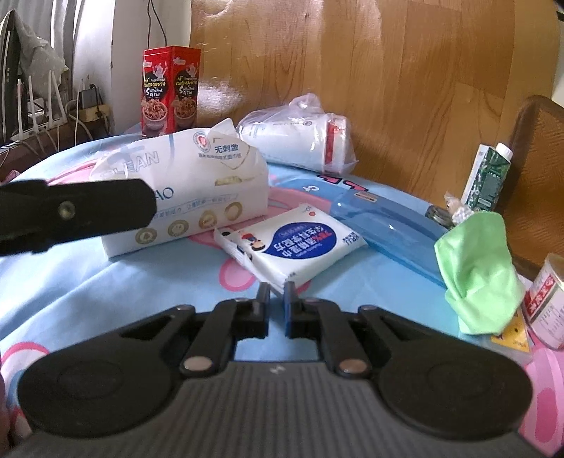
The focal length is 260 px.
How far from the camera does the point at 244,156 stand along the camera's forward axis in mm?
221

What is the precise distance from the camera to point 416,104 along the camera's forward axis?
1.095 ft

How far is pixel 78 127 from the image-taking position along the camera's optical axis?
0.494 meters

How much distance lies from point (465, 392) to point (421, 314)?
138mm

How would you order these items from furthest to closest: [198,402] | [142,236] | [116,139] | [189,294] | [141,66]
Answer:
1. [141,66]
2. [116,139]
3. [142,236]
4. [189,294]
5. [198,402]

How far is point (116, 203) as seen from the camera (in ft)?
0.253

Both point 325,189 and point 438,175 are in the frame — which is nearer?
point 325,189

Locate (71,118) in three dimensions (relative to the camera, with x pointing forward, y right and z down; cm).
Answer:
(48.8, -53.2, -28.1)

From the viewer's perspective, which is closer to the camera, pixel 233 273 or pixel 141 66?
pixel 233 273

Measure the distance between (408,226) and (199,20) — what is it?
24.35 inches

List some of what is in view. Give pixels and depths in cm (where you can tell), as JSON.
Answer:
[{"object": "large white tissue pack", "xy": [197, 197], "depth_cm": 19.5}, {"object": "green carton", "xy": [488, 178], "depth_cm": 26.1}, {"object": "small flat tissue packet", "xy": [292, 246], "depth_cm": 19.1}, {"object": "green cloth", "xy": [479, 271], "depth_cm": 15.1}, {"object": "blue cartoon-pig cloth", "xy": [105, 282], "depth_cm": 15.7}, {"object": "tin can", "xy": [546, 303]}]

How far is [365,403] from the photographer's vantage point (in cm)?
4.2

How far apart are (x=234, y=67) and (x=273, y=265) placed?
48.4 cm

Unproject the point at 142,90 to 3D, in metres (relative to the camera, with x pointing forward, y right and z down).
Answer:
(0.403, -0.250, -0.258)

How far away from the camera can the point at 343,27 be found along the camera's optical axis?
0.335 metres

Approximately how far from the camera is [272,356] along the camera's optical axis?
130mm

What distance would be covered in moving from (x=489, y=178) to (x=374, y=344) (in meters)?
0.337

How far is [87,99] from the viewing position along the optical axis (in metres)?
0.496
